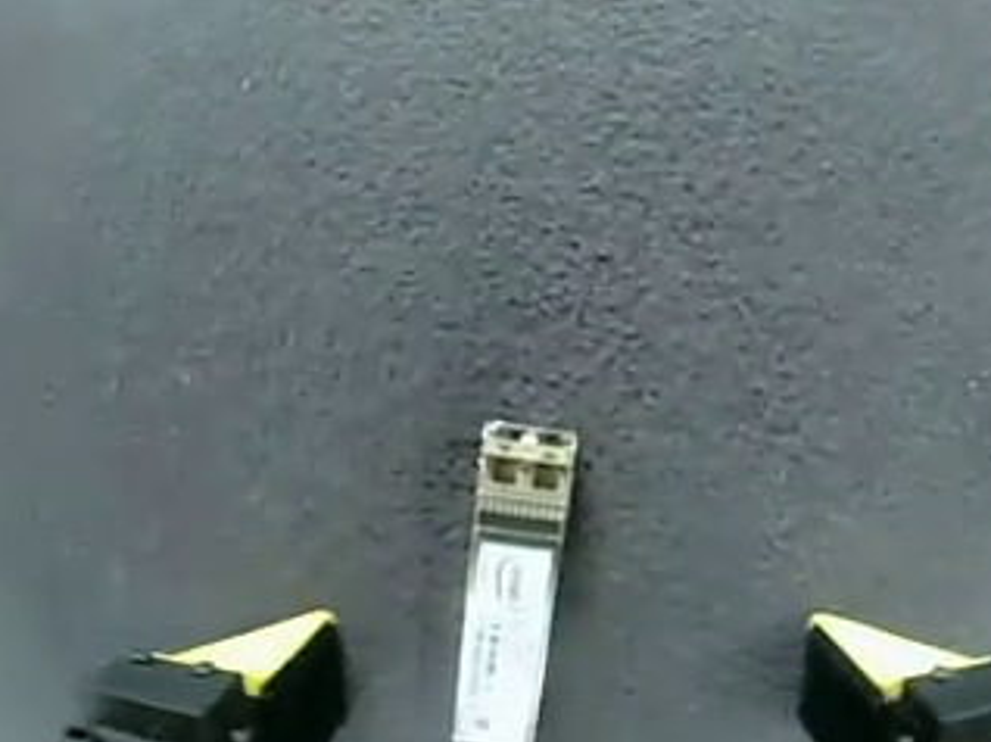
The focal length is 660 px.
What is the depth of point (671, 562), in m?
0.103
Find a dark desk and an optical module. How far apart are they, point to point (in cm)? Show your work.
Dark desk: pixel (571, 88), depth ~ 10.3 cm
Optical module: pixel (515, 628), depth ~ 9.4 cm
Difference in the image plane ~ 8.7 cm
Depth difference = 10.3 - 9.4 = 0.9 cm
Distance = sqrt(difference in the image plane**2 + depth difference**2) = sqrt(8.7**2 + 0.9**2) = 8.7 cm
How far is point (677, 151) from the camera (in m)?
0.103
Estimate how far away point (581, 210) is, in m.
0.103
